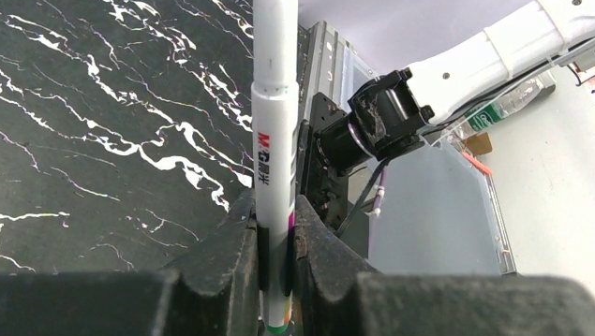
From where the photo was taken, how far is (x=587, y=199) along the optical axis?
2.265 m

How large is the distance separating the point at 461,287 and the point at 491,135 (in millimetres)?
3215

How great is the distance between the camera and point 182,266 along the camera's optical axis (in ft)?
0.267

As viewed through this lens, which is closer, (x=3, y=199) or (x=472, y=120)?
(x=3, y=199)

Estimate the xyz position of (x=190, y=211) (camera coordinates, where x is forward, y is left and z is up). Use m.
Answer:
(0.352, 0.093, -0.037)

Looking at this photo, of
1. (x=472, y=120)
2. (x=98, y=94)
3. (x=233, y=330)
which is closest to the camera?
(x=233, y=330)

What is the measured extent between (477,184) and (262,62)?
36.13 inches

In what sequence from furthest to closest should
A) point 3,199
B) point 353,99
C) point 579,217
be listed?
point 579,217 → point 353,99 → point 3,199

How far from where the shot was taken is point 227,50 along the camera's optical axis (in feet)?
1.596

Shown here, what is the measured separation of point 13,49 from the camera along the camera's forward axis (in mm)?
299

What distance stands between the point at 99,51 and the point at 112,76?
0.026 m

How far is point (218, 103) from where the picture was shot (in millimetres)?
436

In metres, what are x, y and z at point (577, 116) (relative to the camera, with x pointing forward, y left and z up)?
(2.531, -1.728, 0.320)

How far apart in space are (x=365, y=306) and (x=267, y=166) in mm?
59

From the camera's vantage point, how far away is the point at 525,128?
9.039 feet

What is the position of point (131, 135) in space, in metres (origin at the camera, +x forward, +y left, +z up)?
(0.341, 0.143, 0.028)

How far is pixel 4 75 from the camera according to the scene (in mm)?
286

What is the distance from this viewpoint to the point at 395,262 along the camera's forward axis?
0.540m

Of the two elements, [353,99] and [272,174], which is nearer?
[272,174]

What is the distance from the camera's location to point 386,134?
1.433 feet

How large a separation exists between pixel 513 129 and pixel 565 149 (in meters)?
0.393

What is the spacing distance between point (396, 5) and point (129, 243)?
1.874ft

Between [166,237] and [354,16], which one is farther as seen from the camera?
[354,16]
